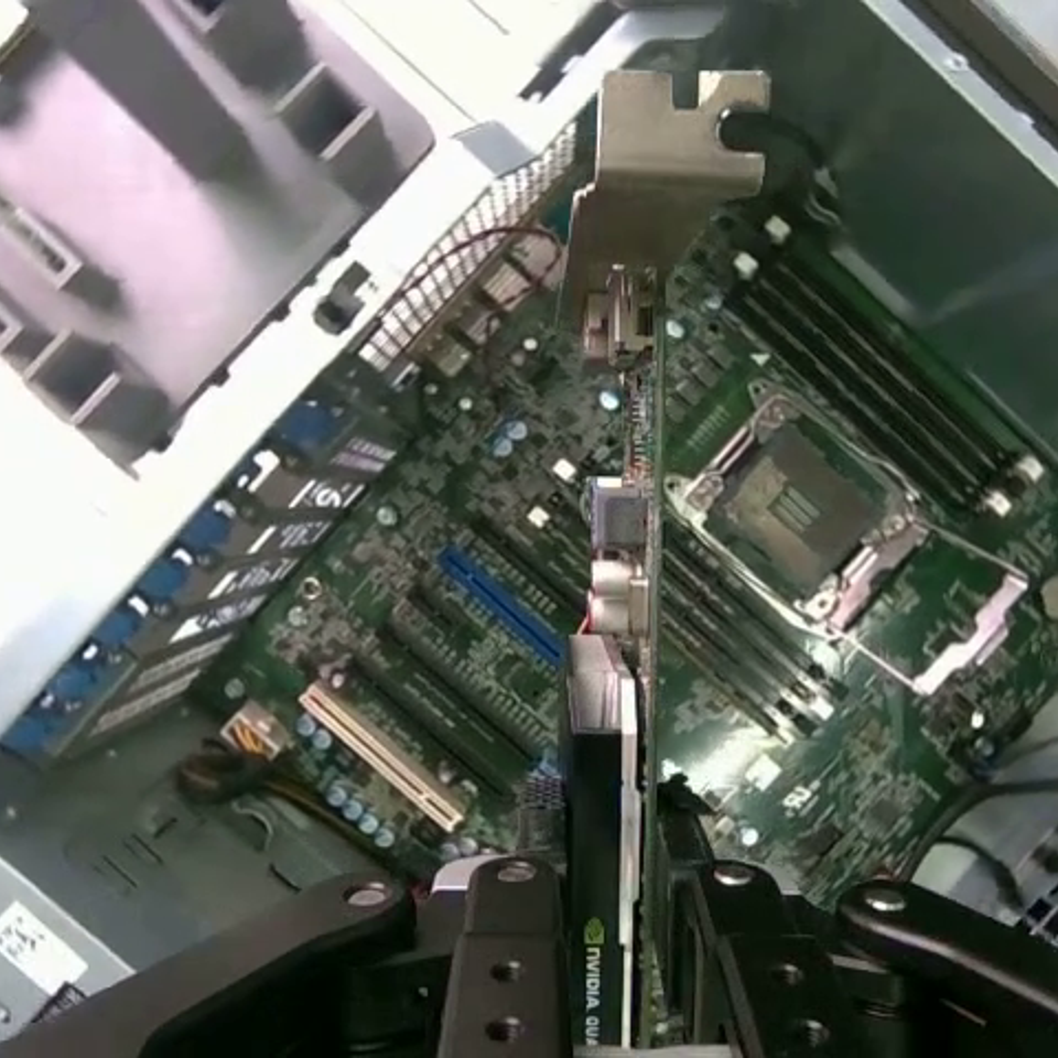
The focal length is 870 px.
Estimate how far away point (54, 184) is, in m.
0.382
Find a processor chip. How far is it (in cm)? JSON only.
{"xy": [792, 516], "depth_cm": 37.7}
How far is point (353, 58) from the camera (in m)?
0.383
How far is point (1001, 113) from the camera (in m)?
0.226
